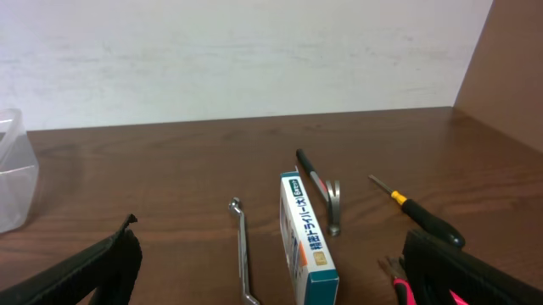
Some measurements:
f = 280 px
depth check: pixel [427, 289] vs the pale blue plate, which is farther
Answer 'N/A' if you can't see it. N/A
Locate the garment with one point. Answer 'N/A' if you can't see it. N/A
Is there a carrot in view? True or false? false
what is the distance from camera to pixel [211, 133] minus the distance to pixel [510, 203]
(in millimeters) approx. 192mm
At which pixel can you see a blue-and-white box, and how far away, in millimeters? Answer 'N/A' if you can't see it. [305, 241], 217mm
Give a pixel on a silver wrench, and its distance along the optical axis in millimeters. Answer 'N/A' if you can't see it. [243, 249], 303mm
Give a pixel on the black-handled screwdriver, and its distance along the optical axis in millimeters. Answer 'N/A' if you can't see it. [420, 215], 330mm
